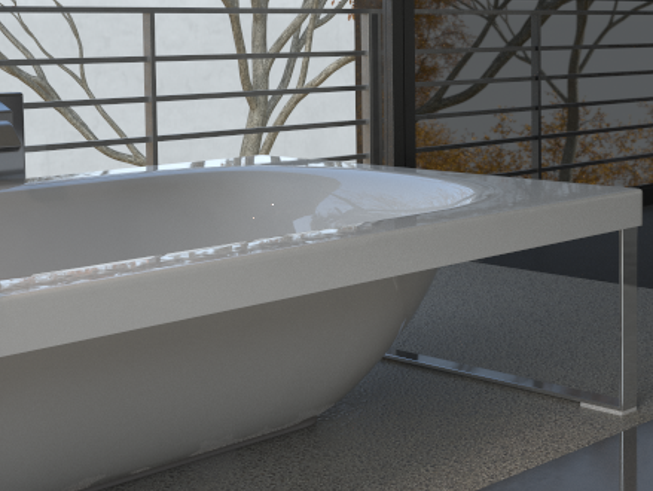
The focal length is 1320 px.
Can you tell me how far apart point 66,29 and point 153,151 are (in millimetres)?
1993

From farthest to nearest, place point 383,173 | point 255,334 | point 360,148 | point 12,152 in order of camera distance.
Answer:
point 360,148 → point 383,173 → point 12,152 → point 255,334

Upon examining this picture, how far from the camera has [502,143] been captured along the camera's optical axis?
472cm

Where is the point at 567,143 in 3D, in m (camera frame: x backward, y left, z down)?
(-4.50, -0.83, -0.35)

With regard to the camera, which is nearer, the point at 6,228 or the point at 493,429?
the point at 493,429

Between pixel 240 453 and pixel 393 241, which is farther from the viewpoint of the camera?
pixel 240 453

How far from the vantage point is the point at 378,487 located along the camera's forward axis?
8.40ft

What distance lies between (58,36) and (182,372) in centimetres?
350

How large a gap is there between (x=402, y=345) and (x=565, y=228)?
3.33ft

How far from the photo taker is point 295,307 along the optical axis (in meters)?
2.55

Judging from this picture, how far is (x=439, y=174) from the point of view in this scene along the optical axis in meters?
3.27

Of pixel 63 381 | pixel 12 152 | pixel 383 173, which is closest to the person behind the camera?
pixel 63 381

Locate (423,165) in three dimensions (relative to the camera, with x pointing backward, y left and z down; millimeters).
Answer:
(-5028, -369, -303)

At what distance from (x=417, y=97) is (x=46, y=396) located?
9.80 feet

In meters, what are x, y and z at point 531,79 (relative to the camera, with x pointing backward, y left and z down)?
(-4.58, -0.72, -0.58)

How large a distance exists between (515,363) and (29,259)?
4.06ft

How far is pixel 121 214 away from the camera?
11.0 feet

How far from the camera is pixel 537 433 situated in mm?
2846

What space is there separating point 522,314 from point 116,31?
2618mm

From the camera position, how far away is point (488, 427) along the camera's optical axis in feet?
9.52

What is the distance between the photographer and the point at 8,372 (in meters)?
2.17

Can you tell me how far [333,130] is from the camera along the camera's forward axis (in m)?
6.86

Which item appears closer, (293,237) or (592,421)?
(293,237)
